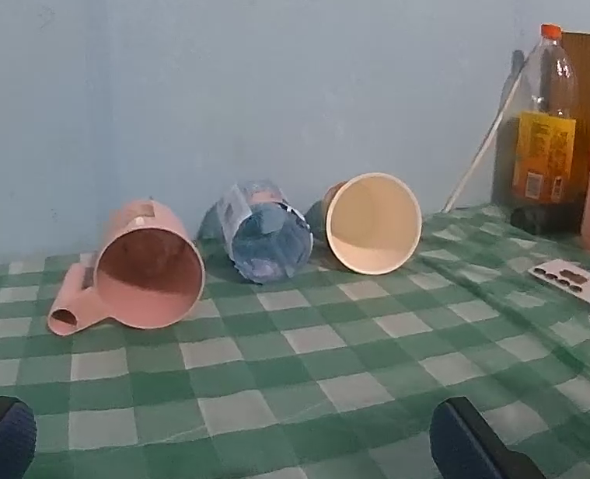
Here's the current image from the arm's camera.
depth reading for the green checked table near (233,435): 220 millimeters.
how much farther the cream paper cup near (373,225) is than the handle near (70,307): 164 millimeters.
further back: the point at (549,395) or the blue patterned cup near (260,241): The blue patterned cup near (260,241).
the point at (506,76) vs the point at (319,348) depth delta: 296 millimeters.
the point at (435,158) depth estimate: 586 millimeters.
